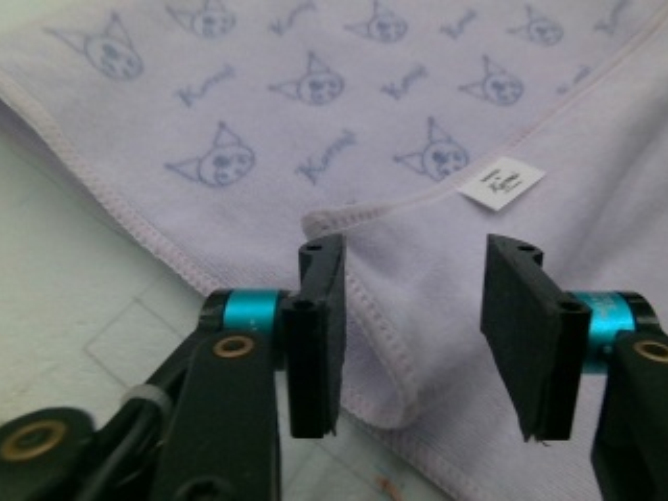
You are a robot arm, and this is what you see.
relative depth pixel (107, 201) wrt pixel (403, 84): -1.8 inches
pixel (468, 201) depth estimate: 6.5 inches
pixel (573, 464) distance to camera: 5.0 inches
